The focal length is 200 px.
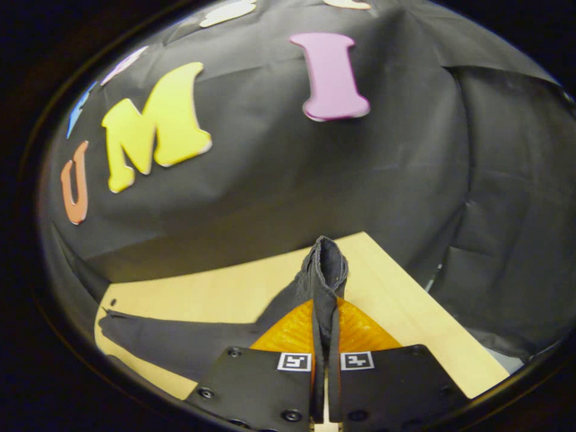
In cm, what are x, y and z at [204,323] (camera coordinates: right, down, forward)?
(-20.1, 26.4, 33.9)

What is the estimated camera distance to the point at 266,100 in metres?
0.360

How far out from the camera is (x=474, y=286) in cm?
46.8

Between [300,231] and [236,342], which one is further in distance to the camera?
[300,231]

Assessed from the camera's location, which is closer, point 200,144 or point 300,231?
point 200,144

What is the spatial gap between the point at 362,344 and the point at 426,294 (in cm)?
30.2

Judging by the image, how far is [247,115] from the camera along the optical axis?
0.372 m

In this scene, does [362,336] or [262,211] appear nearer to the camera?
[362,336]

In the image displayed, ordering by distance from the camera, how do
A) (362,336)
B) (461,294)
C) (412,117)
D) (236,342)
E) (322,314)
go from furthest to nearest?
(461,294) → (412,117) → (236,342) → (322,314) → (362,336)

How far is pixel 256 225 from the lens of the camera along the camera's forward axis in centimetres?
48.7

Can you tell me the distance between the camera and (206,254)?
1.673 ft

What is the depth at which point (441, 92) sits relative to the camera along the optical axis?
0.324 m

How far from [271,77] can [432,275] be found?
3.355 feet

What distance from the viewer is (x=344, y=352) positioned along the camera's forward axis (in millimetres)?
67

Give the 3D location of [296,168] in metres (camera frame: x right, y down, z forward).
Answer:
(0.017, -0.124, 0.431)

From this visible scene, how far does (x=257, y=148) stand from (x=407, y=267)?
0.655 metres

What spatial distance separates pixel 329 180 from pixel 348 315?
0.393 m

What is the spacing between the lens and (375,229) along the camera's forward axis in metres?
0.526

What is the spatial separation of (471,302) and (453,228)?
44.5cm

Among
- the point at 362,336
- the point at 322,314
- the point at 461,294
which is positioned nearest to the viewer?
the point at 362,336

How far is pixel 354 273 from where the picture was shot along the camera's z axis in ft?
1.271

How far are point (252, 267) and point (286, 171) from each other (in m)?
0.302

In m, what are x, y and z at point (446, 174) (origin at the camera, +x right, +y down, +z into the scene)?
(0.479, -0.153, 0.436)
